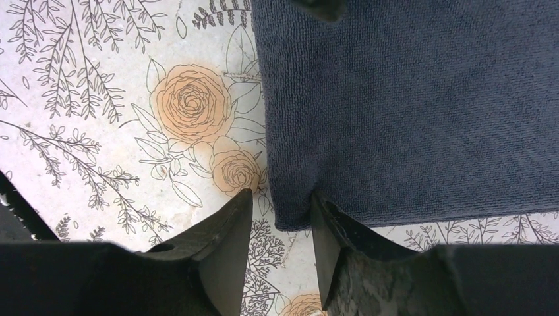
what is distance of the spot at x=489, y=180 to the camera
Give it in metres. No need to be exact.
0.14 metres
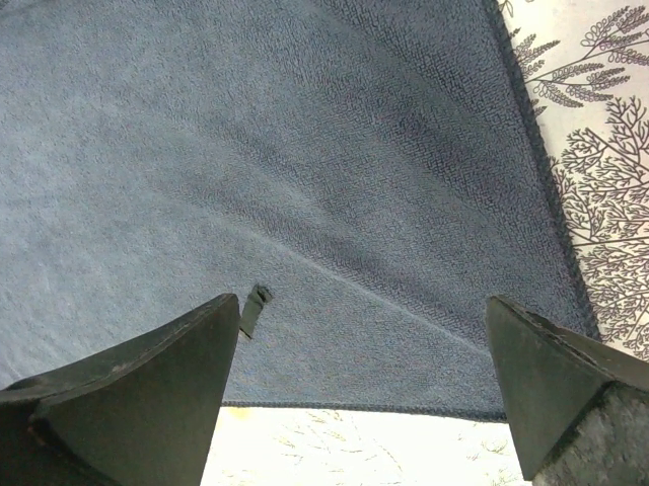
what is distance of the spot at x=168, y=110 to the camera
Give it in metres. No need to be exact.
0.24 metres
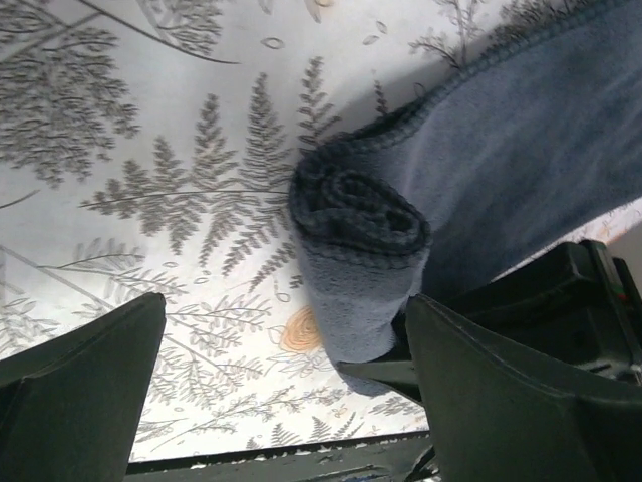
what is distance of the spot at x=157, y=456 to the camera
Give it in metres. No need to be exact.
0.24 metres
